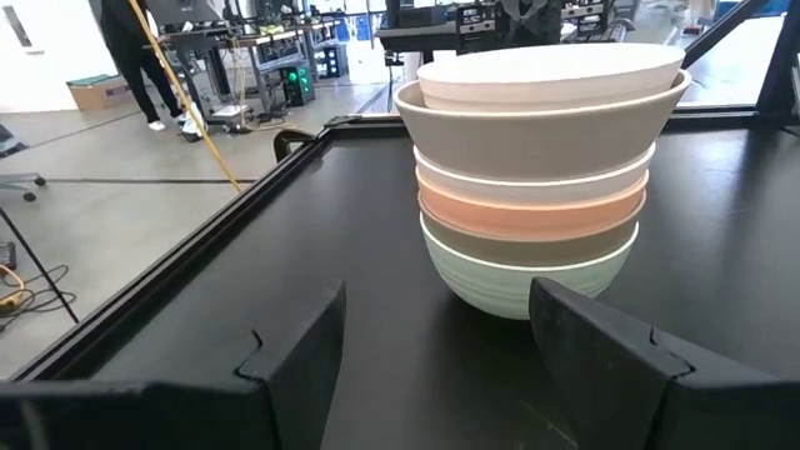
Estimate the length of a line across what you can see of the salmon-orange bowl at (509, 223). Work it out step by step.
Physical size ≈ 12.5 cm
Edges: (423, 204), (636, 207)
Size in the image = √((636 − 423)² + (207 − 204)²) = 213 px
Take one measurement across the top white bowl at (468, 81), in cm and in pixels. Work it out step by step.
Physical size ≈ 13.3 cm
Edges: (420, 87), (678, 68)
Size in the image = √((678 − 420)² + (87 − 68)²) = 259 px
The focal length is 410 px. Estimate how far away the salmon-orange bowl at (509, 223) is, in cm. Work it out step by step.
Distance = focal length × physical size ÷ size in the image = 410 × 12.5 ÷ 213 = 24.1 cm
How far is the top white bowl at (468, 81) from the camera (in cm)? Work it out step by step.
Distance = focal length × physical size ÷ size in the image = 410 × 13.3 ÷ 259 = 21.1 cm
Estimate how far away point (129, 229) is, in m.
2.67
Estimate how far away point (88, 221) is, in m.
2.84
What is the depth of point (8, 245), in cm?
262.8
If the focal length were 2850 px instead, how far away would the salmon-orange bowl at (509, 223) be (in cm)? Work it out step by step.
Distance = focal length × physical size ÷ size in the image = 2850 × 12.5 ÷ 213 = 167.3 cm
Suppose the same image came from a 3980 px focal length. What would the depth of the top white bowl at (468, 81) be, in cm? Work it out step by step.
Distance = focal length × physical size ÷ size in the image = 3980 × 13.3 ÷ 259 = 204.4 cm
